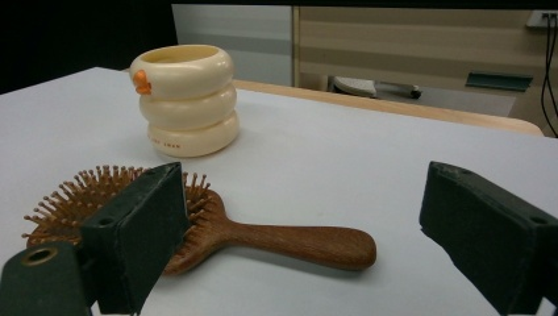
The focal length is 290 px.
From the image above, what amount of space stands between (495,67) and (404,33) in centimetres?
38.3

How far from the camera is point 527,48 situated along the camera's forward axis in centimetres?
106.8

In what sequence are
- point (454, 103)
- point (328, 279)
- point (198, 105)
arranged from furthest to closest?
point (454, 103) → point (198, 105) → point (328, 279)

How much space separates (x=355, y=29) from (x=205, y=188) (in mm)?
1304

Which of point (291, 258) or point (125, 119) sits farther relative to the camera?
point (125, 119)

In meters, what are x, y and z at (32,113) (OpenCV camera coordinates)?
(-0.363, -0.065, 0.419)

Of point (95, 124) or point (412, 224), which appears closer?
point (412, 224)

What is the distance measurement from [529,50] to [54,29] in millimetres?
1712

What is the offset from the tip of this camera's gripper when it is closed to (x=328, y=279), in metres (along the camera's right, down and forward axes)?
(0.023, 0.072, 0.070)

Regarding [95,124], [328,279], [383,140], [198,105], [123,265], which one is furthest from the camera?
[95,124]

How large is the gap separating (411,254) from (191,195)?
0.166 metres

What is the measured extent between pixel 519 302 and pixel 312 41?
4.909 ft

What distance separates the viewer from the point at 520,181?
0.841 feet

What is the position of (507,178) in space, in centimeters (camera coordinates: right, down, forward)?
(21.0, 1.9, 26.1)

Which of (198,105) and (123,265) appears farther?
(198,105)

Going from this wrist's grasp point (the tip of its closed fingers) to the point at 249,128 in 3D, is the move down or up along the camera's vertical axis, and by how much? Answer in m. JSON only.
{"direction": "up", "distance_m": 0.044}

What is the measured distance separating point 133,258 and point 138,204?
13 millimetres

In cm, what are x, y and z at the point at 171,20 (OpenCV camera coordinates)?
(-53.6, -69.1, 143.1)

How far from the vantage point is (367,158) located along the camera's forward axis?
0.298 m

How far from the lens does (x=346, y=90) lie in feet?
6.398

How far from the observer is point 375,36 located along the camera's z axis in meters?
1.285

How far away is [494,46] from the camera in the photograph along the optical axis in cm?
111.1

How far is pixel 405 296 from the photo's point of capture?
171 millimetres

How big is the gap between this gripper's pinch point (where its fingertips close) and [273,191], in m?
0.149

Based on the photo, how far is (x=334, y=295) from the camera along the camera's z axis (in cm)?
17.4

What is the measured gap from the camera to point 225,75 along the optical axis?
0.284 metres

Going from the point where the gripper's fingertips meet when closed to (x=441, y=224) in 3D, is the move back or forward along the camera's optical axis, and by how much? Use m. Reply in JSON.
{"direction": "back", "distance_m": 0.024}
